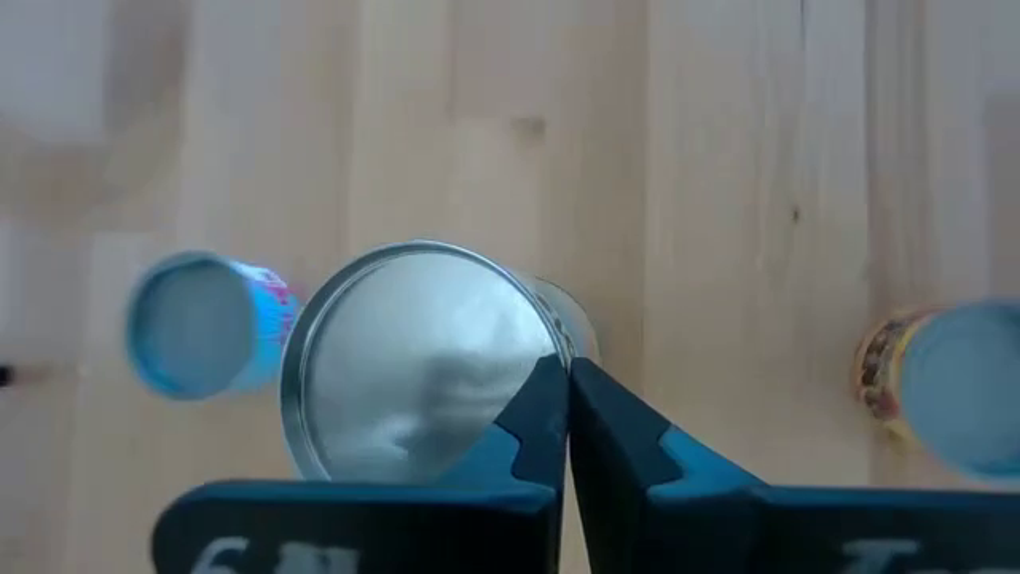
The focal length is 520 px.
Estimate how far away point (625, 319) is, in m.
0.231
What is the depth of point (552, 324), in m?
0.119
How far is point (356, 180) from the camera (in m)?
0.252
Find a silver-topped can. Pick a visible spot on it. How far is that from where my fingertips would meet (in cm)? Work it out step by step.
Where the fingertips would meet: at (562, 382), depth ~ 11.0 cm
Silver-topped can: at (426, 329), depth ~ 12.7 cm
Forward = object depth - fingertip depth = 12.7 - 11.0 = 1.7 cm
Right of the fingertips ~ -3.2 cm
Down from the fingertips ~ -1.0 cm
Straight-line distance = sqrt(forward**2 + right**2 + down**2) = sqrt(1.7**2 + (-3.2)**2 + (-1.0)**2) = 3.8 cm
